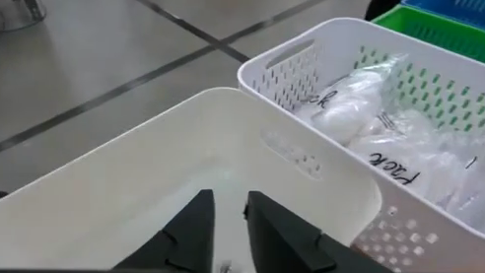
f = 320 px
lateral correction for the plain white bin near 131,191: Left.
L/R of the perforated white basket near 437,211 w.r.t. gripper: Right.
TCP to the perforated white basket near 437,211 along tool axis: 4 centimeters.
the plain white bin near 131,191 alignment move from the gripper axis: Left: 6 centimeters / down: 5 centimeters.
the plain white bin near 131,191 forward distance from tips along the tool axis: 12 centimeters.
